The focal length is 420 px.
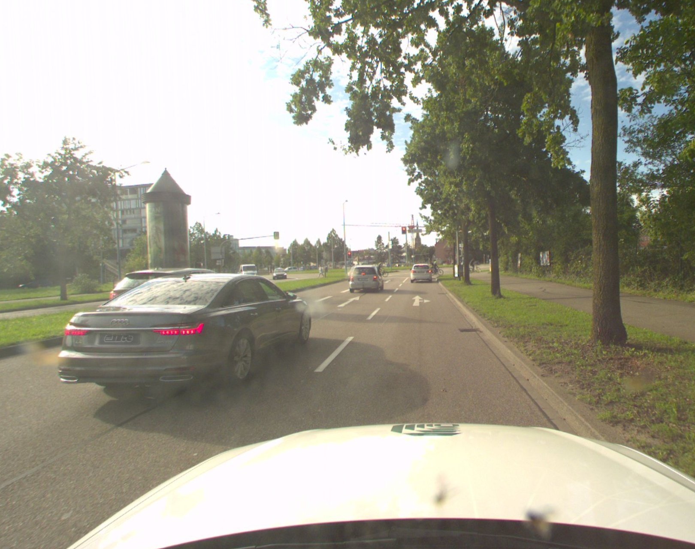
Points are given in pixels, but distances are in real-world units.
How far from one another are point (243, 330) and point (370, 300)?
13380mm

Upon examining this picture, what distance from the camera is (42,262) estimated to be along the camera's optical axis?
80.0 meters

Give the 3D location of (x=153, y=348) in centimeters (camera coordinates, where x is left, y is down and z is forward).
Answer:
(190, 73, 466)

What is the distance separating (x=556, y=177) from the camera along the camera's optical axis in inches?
470

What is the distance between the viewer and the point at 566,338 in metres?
6.65

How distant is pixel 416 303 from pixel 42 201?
76.5ft

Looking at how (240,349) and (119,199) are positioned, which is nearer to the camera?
(240,349)

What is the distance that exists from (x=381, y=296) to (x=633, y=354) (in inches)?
632

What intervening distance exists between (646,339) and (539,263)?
71.8 ft

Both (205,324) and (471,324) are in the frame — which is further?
(471,324)

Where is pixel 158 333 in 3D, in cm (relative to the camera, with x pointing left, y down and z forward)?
(187, 59, 468)

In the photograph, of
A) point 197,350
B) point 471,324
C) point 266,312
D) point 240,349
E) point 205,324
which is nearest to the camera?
point 197,350

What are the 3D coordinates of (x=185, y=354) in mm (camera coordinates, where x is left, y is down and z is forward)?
(1662, 843, 4836)

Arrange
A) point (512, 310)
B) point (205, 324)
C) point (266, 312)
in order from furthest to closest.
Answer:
point (512, 310) > point (266, 312) > point (205, 324)

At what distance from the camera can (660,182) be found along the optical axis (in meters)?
10.9

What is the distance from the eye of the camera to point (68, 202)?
3048 cm

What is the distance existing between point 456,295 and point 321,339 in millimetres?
10933

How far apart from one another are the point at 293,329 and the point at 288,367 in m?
1.46

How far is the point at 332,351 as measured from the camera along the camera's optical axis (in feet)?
25.7

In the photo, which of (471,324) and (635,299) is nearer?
(471,324)

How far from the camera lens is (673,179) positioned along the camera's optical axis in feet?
37.7

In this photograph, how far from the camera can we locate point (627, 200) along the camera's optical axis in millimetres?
19298

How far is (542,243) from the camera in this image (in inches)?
1005
